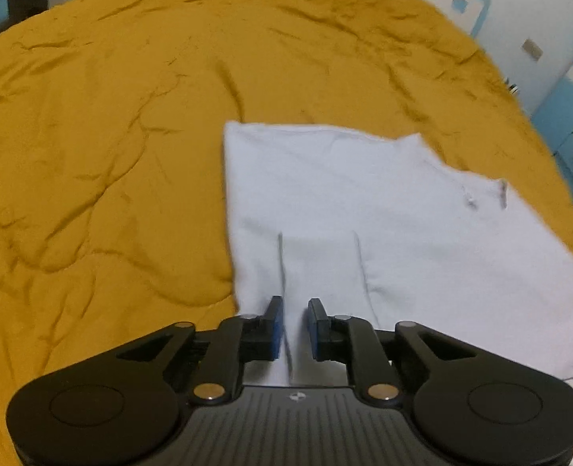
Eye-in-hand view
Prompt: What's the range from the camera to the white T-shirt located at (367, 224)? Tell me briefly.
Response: Roughly 198 mm from the viewpoint.

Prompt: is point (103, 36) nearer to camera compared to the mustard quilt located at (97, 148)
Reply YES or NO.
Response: NO

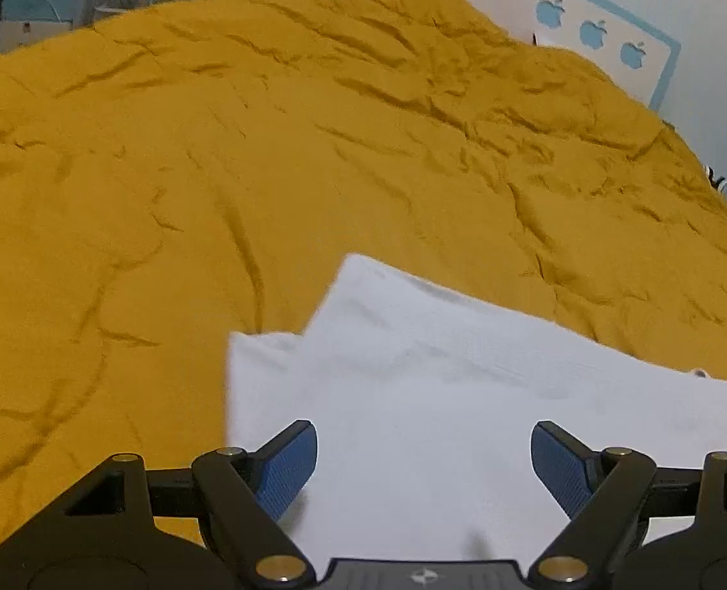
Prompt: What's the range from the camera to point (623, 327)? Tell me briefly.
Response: Roughly 374 mm from the viewpoint.

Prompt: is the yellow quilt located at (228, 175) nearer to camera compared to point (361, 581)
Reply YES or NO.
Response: NO

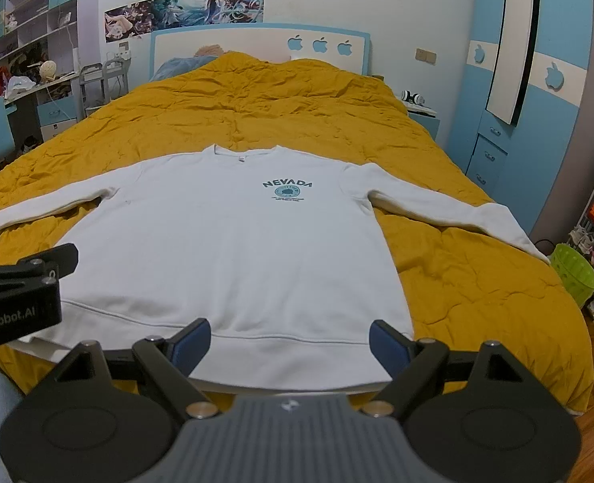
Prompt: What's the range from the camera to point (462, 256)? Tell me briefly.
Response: Roughly 395 mm from the viewpoint.

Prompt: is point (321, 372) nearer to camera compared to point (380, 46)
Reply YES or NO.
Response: YES

